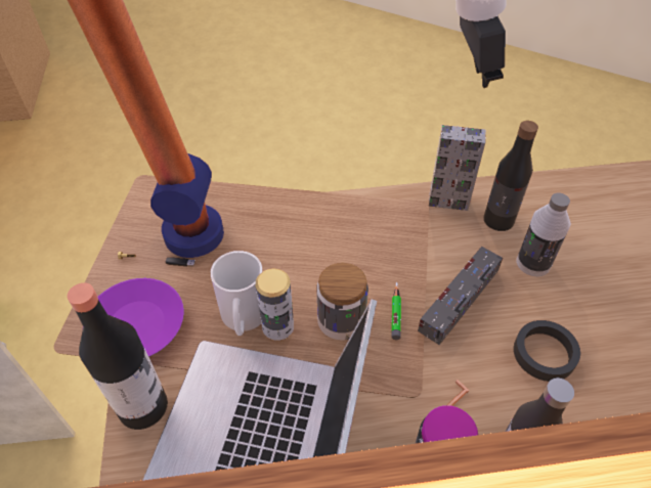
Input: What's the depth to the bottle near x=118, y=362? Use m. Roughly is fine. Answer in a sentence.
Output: In camera coordinates, the bottle near x=118, y=362 has a depth of 0.76 meters.
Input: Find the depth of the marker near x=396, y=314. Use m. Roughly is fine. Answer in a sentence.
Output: The distance from the camera to the marker near x=396, y=314 is 1.01 meters.
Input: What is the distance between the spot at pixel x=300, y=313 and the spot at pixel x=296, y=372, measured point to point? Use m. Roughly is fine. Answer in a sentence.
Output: Taking depth into account, the spot at pixel x=300, y=313 and the spot at pixel x=296, y=372 are 0.12 meters apart.
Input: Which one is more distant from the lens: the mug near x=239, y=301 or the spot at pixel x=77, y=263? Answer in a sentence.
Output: Between the mug near x=239, y=301 and the spot at pixel x=77, y=263, the one lying at greater depth is the spot at pixel x=77, y=263.
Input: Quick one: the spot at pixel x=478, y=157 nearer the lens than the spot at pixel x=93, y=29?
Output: No.
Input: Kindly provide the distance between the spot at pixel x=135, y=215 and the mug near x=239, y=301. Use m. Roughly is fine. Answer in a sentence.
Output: The Euclidean distance from the spot at pixel x=135, y=215 to the mug near x=239, y=301 measures 0.37 meters.
